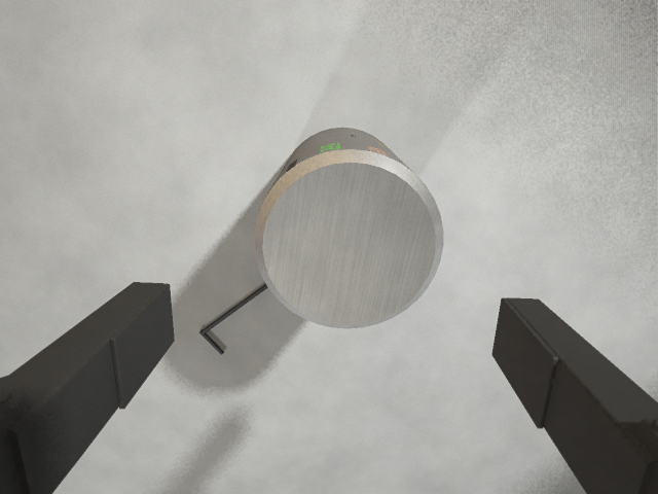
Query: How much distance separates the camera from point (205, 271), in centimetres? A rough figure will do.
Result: about 29 cm
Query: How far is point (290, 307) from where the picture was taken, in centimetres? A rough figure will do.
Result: about 17 cm
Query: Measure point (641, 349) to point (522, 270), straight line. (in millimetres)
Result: about 112 mm
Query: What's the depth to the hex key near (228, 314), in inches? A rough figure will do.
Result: about 12 in
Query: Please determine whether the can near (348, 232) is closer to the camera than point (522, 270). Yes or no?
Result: yes
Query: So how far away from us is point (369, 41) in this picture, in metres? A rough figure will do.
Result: about 0.24 m
